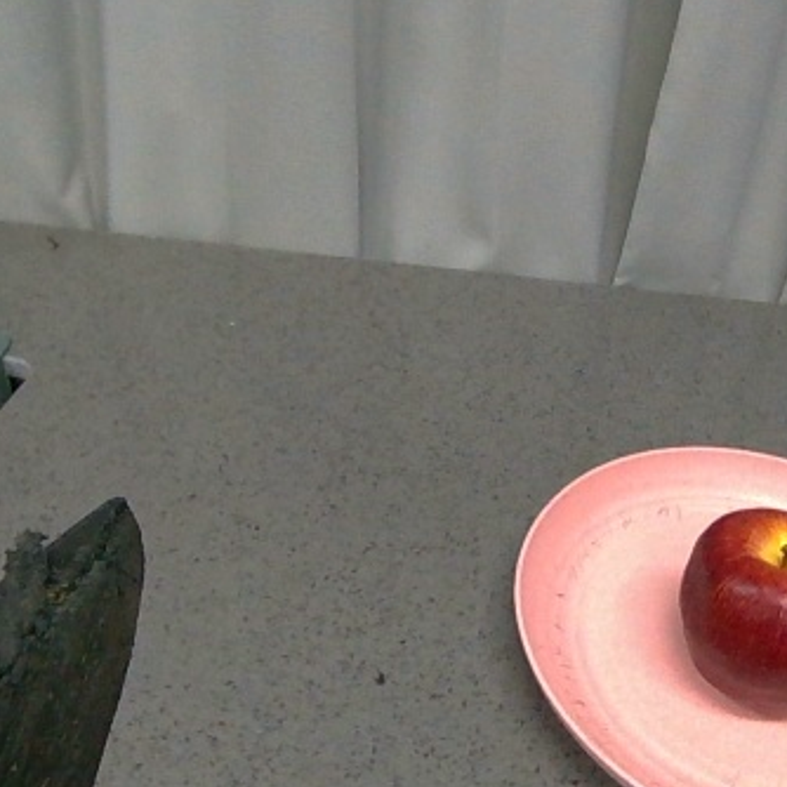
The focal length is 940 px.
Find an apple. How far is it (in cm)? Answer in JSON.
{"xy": [776, 616], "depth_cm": 36.6}
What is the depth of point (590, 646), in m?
0.425
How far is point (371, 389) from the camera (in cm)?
59.7
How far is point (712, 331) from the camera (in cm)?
67.8
